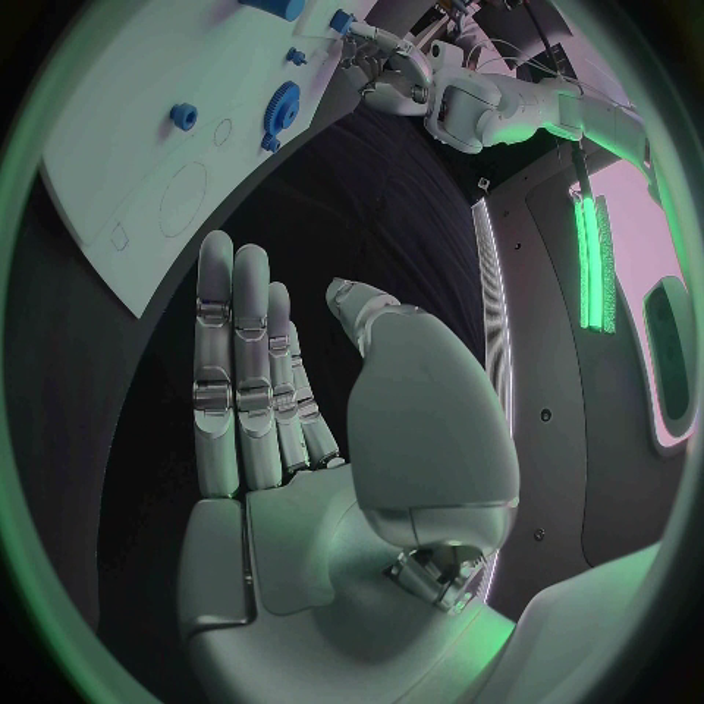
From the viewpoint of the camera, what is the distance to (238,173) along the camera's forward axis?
7.63 inches

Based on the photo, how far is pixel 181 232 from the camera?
15.1 centimetres

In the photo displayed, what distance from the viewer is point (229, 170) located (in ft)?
0.57
